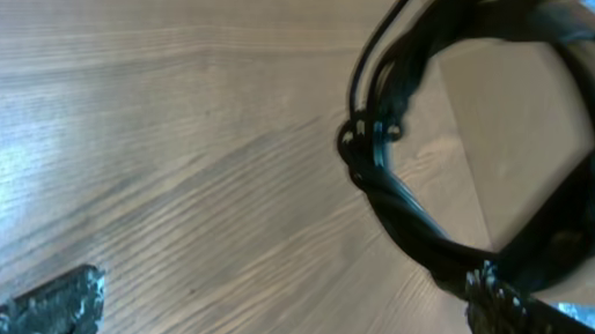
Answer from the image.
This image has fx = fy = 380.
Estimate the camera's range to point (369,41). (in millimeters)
Approximately 638 mm.
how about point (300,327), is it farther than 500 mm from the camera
Nope.
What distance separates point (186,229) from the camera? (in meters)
Approximately 0.333 m.
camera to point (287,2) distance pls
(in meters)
Approximately 0.489 m.
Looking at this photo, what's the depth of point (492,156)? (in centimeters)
Approximately 85.1 cm.
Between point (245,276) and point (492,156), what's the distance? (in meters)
Approximately 0.697 m.
